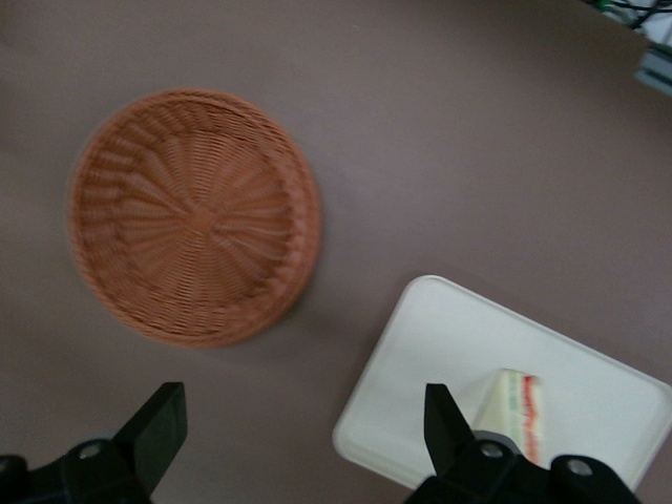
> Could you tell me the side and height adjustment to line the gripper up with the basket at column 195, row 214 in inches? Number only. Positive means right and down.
[-6.4, -1.9]
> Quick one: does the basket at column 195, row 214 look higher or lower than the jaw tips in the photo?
Higher.
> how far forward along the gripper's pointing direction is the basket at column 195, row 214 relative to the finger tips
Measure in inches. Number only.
13.9
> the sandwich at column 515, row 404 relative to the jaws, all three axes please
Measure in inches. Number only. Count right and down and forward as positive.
[9.4, 7.6, 12.8]
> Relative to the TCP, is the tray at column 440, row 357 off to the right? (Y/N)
Y.
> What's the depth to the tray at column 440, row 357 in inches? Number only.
20.2
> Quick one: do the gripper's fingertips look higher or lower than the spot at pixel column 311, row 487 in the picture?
Higher.
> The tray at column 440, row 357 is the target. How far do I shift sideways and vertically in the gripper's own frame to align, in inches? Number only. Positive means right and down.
[5.6, 5.2]
